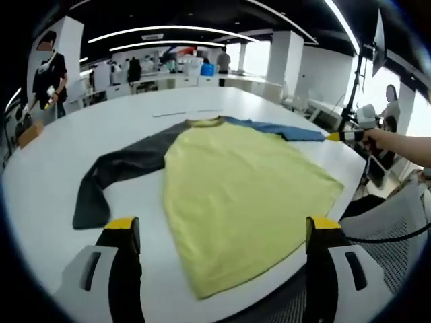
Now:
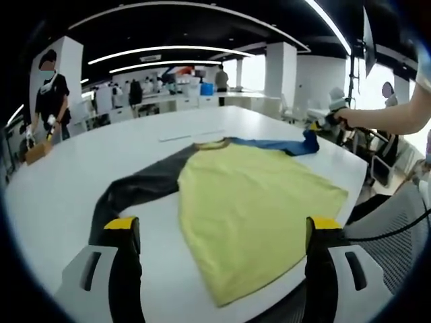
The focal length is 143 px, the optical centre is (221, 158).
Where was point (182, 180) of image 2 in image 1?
[169, 157]
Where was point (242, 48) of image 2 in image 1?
[248, 33]
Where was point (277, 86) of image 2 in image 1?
[280, 73]
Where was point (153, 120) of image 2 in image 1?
[149, 96]
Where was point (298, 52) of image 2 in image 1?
[305, 43]
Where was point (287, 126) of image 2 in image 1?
[285, 111]
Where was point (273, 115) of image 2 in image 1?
[272, 99]
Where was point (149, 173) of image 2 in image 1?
[137, 148]
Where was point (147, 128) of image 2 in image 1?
[141, 104]
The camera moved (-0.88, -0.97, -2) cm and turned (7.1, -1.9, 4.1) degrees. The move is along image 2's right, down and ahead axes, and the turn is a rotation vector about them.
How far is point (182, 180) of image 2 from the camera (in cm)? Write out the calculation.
Same point in image 1: (169, 157)
Lens distortion: small
With the camera's turn undone = (169, 157) rotated by (-7.1, 1.9, -4.1) degrees = (175, 178)
Parallax in x = 175 - 182 = -7 px, too small to triangulate
Depth: about 30.7 cm
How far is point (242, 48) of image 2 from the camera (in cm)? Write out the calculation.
Same point in image 1: (248, 33)
Lens distortion: too large to triangulate
Depth: about 414.0 cm
